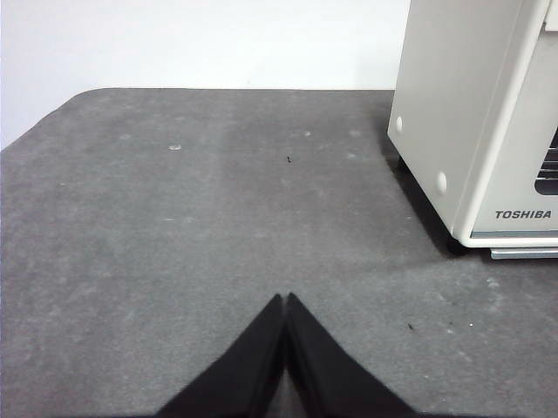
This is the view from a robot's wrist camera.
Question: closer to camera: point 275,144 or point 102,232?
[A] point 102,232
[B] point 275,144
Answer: A

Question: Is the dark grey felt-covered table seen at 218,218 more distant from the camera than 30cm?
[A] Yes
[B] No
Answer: A

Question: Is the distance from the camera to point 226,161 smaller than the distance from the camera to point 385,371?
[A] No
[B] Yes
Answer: A

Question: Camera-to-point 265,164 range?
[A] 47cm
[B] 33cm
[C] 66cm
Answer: A

